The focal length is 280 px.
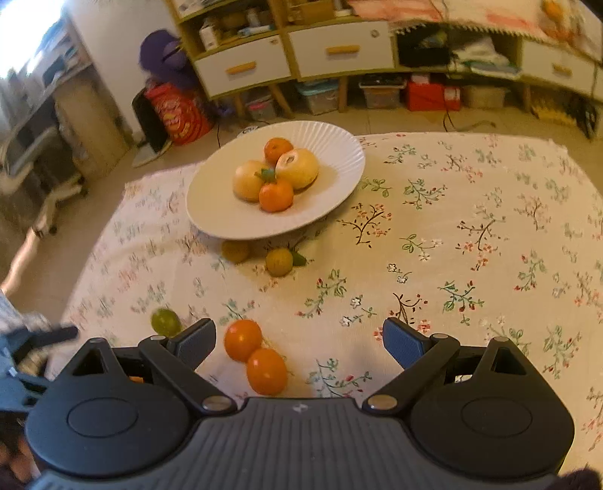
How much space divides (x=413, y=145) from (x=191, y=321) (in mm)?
343

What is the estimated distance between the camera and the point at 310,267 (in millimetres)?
263

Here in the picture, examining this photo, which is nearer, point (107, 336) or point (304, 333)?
point (304, 333)

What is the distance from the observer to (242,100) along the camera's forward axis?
107.1 centimetres

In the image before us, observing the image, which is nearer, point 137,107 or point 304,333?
point 304,333

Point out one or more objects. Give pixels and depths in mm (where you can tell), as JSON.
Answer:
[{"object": "white ribbed plate", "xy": [210, 211], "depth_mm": 300}, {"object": "office chair", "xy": [41, 177]}, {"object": "green fruit", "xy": [165, 322], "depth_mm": 242}]

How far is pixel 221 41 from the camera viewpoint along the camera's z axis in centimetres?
84.0

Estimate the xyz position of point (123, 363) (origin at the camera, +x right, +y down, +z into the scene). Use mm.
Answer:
(-57, 34, 73)

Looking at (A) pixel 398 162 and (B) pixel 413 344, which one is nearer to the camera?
(B) pixel 413 344

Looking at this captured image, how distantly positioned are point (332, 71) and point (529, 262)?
3.221 ft

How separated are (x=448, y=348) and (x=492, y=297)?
163mm

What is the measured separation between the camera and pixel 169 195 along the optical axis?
0.394m

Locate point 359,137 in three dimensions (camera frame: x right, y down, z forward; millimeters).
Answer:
(85, -168, 366)

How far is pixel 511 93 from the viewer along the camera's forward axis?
87.8 cm

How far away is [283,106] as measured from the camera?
1067mm

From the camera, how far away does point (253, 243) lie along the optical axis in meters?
0.297

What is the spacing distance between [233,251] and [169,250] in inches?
4.25

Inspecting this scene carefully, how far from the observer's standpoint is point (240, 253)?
27.8 centimetres
